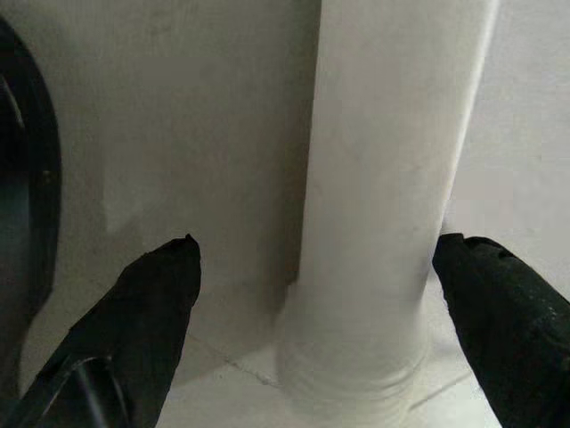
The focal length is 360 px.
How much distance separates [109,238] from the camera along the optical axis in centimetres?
10.4

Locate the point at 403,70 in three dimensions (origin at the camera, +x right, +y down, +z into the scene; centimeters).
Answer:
(2.1, -2.5, 6.4)

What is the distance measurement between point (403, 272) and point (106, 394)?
0.07 m

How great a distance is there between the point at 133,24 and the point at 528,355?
10.5cm

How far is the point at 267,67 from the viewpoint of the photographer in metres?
0.09

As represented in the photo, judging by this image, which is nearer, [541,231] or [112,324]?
[112,324]

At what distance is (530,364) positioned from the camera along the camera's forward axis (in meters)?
0.06

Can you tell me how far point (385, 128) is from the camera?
6.9 cm

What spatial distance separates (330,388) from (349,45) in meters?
0.09

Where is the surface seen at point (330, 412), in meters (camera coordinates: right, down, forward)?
(0.014, 0.059, 0.104)

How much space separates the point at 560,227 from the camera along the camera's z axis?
108 mm

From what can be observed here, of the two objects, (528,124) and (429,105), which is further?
(528,124)

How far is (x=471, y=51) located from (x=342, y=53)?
2.3cm

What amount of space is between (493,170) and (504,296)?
0.04m

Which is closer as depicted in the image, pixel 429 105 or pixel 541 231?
pixel 429 105

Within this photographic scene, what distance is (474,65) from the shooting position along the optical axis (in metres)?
0.07

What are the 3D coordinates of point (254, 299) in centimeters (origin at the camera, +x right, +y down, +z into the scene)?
(-1.0, 2.9, 11.7)

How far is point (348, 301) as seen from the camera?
91mm

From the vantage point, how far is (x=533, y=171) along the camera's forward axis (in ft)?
0.32

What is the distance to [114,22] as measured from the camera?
3.26 inches

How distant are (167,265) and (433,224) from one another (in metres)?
0.06
